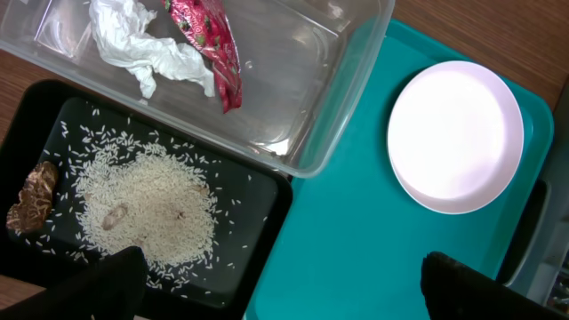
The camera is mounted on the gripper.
In its own camera frame, must the tool tip rise or drop to point straight at the white tissue near (139,52)?
1. up
2. down
-> 1
In its own camera frame, must the tool tip rise or drop to point straight at the red wrapper near (198,14)?
1. up
2. down
-> 1
Could you work out how far sideways the hand has to go to line up with the red wrapper near (198,14)?
1. left: 8.6 centimetres
2. right: 8.6 centimetres
-> 1
